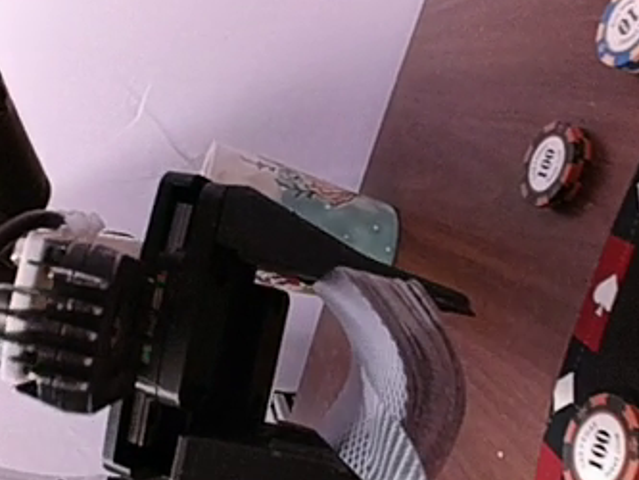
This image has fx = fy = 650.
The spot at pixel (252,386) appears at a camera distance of 9 in.
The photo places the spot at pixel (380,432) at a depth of 6 in.
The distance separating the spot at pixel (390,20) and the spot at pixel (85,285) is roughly 21 in.
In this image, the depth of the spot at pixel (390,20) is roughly 23 in.
